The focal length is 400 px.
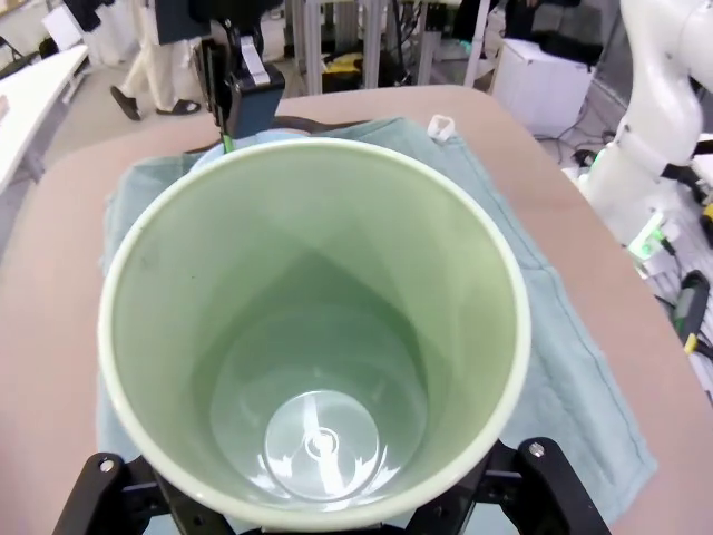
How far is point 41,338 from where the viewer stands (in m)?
0.264

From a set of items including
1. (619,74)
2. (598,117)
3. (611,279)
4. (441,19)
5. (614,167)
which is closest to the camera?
(611,279)

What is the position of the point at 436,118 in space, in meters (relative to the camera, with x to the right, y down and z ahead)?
(0.093, -0.168, 0.402)

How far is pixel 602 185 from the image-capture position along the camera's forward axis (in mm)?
497

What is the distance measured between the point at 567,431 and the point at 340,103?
422 mm

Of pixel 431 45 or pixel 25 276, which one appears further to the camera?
pixel 431 45

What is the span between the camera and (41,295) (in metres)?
0.288

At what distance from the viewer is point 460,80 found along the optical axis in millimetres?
2316

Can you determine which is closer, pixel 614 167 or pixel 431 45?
pixel 614 167

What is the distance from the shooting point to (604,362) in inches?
10.36

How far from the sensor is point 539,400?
0.235m

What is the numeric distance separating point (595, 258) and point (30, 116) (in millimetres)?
862

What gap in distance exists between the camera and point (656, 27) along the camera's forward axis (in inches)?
12.32

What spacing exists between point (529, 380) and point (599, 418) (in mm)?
63

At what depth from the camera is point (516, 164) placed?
402 mm

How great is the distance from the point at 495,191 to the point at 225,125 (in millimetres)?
255

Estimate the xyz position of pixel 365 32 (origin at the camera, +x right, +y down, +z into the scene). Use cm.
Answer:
(8.0, -110.8, 161.5)

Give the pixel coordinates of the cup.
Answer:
(318, 336)
